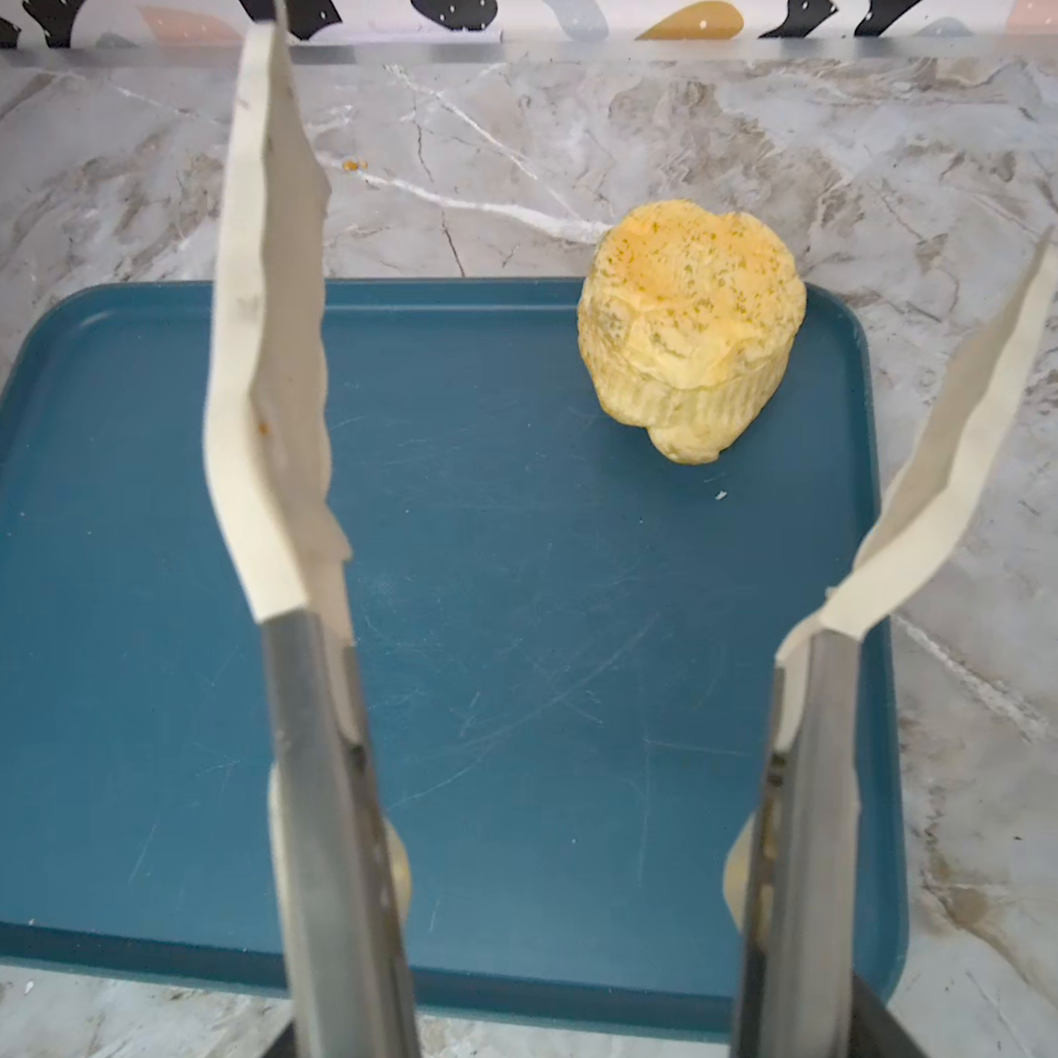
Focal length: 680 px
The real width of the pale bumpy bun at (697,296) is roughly 0.076m.
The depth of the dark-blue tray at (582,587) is 0.260m.
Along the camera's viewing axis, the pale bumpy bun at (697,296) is 0.240m out.
